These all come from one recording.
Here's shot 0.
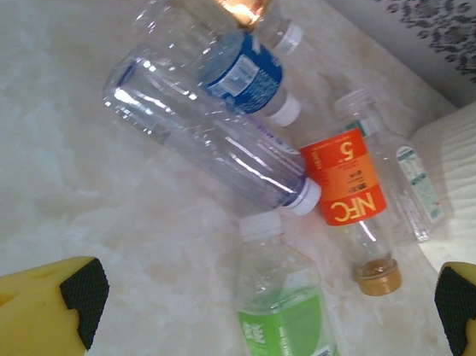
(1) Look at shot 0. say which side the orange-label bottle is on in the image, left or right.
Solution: right
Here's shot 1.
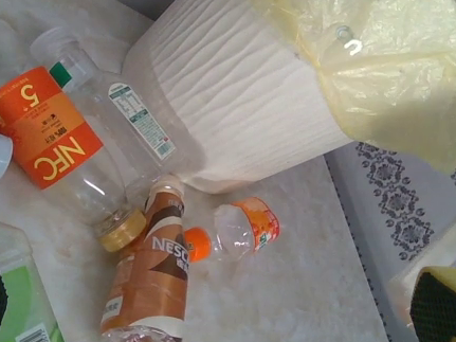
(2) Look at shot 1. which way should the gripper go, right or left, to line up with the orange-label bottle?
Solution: left
